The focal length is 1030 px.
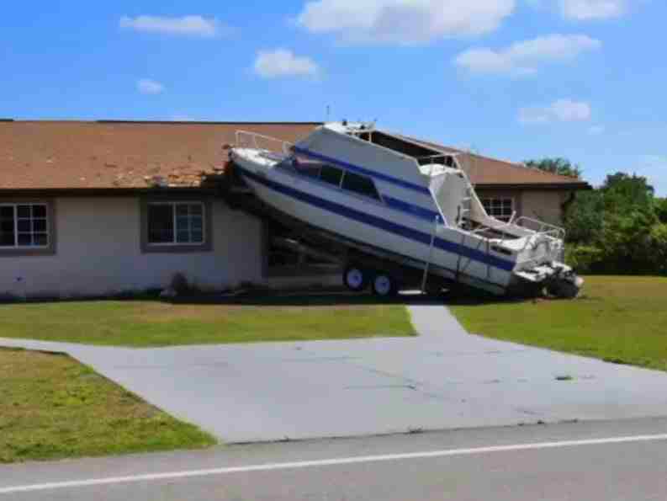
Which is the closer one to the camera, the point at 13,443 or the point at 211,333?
the point at 13,443

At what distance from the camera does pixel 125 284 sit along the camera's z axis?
2589 cm

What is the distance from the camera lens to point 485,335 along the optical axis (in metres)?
16.4

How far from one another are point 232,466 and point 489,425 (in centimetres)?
268

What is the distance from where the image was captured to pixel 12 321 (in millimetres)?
19002

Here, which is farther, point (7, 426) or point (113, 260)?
point (113, 260)

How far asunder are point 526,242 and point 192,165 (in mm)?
9479

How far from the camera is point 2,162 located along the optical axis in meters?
26.4

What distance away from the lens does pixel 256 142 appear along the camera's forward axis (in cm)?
2991

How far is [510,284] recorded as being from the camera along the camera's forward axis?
74.3ft

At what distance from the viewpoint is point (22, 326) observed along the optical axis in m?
17.9

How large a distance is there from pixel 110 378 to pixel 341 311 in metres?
9.32

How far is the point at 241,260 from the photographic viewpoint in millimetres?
26845

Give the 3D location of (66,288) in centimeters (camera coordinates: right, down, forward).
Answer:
(-658, 93, 2542)

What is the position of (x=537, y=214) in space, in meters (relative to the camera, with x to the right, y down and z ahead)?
(5.79, -1.02, 29.19)

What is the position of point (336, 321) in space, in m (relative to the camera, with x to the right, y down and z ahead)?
(0.05, 1.28, 18.61)

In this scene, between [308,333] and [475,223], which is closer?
[308,333]

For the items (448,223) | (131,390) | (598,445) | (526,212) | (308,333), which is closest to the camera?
(598,445)

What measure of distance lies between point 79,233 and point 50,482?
62.5 feet

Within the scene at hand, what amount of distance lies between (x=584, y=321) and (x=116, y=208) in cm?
1267

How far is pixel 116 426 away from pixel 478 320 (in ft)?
35.5

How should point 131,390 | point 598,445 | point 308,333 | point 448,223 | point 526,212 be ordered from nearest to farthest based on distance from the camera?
point 598,445 < point 131,390 < point 308,333 < point 448,223 < point 526,212

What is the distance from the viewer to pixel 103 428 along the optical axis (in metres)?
8.97
